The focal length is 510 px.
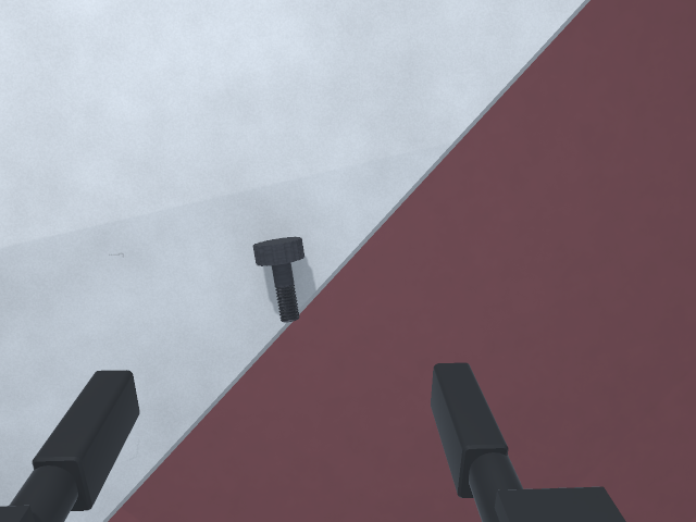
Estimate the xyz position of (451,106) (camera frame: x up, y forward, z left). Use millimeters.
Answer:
(63, 207, -42)

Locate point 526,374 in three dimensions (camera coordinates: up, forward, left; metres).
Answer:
(-0.279, 1.259, -0.440)

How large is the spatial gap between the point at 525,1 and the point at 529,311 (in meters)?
1.11

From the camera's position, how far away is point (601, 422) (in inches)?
51.24

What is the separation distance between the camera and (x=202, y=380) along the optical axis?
0.706 feet

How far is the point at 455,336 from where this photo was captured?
4.015 ft

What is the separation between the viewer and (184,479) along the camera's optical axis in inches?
47.77

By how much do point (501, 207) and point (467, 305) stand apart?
24.2cm

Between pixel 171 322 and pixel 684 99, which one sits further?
pixel 684 99

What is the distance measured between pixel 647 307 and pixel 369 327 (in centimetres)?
69.3

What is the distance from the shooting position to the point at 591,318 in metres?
1.25

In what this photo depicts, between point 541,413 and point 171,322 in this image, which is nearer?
point 171,322

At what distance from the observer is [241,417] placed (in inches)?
47.35

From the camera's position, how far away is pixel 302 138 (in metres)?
0.20

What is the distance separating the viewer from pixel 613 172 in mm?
1197

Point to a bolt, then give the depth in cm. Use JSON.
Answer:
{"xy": [282, 270], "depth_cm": 19.8}

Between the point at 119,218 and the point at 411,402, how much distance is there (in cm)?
112.6

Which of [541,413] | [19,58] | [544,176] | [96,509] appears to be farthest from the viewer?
[541,413]
